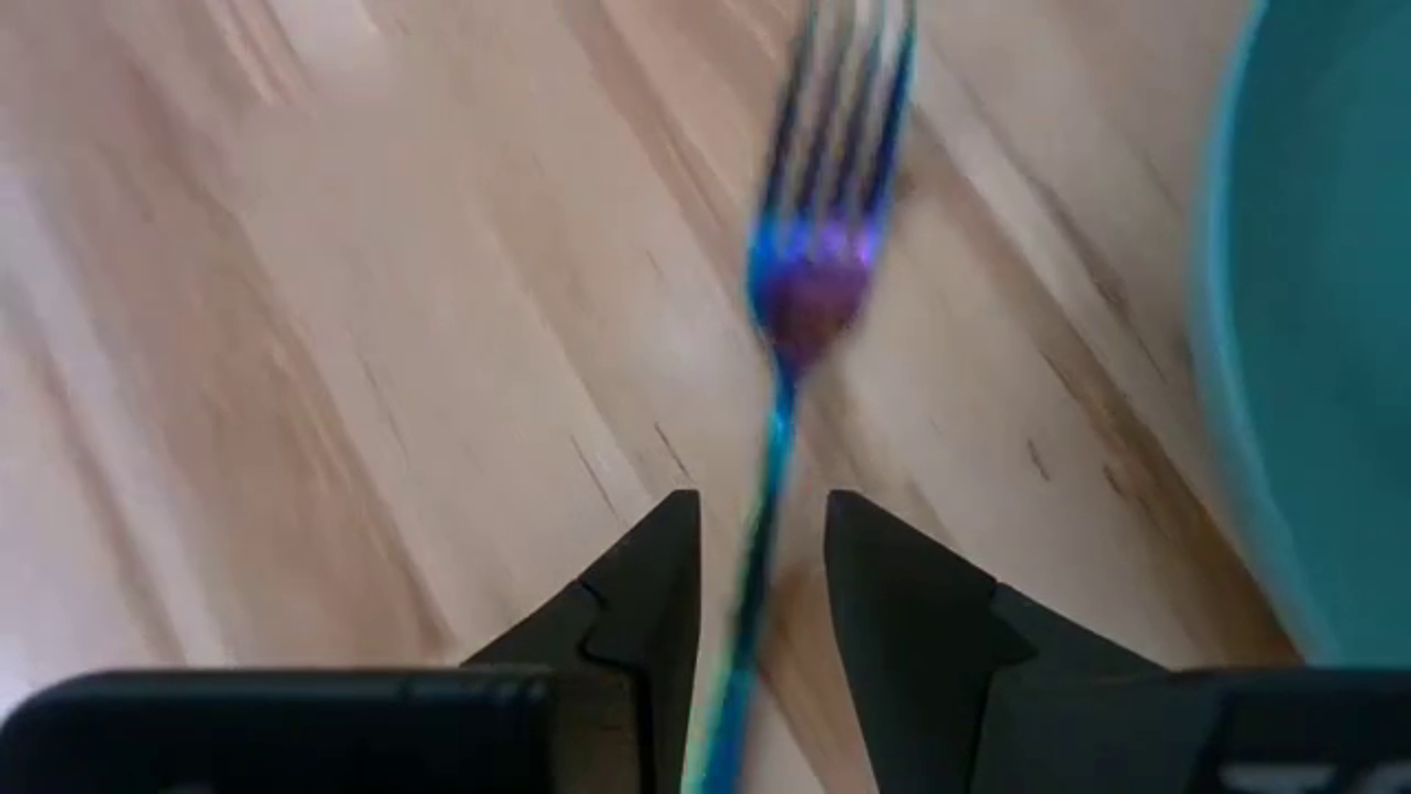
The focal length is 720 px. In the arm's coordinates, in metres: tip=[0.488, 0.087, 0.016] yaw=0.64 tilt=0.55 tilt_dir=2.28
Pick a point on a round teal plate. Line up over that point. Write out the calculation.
Round teal plate: at (1301, 307)
Going straight down, the gripper lands at: (770, 530)
Offset right in the image ≈ 0.097 m
Offset up in the image ≈ 0.040 m
Image right, in the arm's axes = (cos(yaw), sin(yaw)) = (cos(0.64), sin(0.64)) = (0.802, 0.597)
Image up, in the arm's axes = (-sin(yaw), cos(yaw)) = (-0.597, 0.802)
Move = offset right · image right + offset up · image up = 0.097 · (0.802, 0.597) + 0.040 · (-0.597, 0.802) = (0.054, 0.090) m
Target = tip + move = (0.488, 0.087) + (0.054, 0.090) = (0.542, 0.177) m
Distance to move = √(0.054² + 0.090²) = 0.105 m
Lined up before moving (within 0.02 m)? 0.105 ≥ 0.02, so no
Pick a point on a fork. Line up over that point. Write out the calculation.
Fork: at (821, 221)
Going straight down, the gripper lands at: (770, 530)
Offset right in the image ≈ 0.011 m
Offset up in the image ≈ 0.062 m
Image right, in the arm's axes = (cos(yaw), sin(yaw)) = (cos(0.64), sin(0.64)) = (0.802, 0.597)
Image up, in the arm's axes = (-sin(yaw), cos(yaw)) = (-0.597, 0.802)
Move = offset right · image right + offset up · image up = 0.011 · (0.802, 0.597) + 0.062 · (-0.597, 0.802) = (-0.028, 0.056) m
Target = tip + move = (0.488, 0.087) + (-0.028, 0.056) = (0.460, 0.143) m
Distance to move = √((-0.028)² + 0.056²) = 0.063 m
Lined up before moving (within 0.02 m)? 0.063 ≥ 0.02, so no
